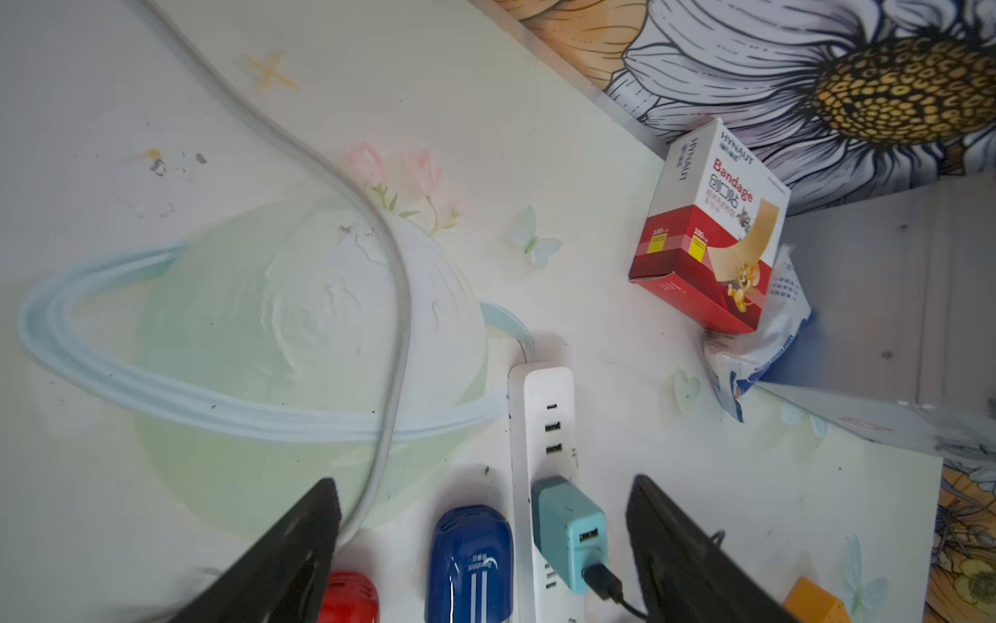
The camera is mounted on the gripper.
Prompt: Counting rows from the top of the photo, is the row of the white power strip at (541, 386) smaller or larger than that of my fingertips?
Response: smaller

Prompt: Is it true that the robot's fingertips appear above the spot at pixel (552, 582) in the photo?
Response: yes

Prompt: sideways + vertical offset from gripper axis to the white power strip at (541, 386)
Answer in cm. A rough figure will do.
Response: right: 4 centimetres / down: 7 centimetres

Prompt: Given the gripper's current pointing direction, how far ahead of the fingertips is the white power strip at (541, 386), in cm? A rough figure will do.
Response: 13 centimetres

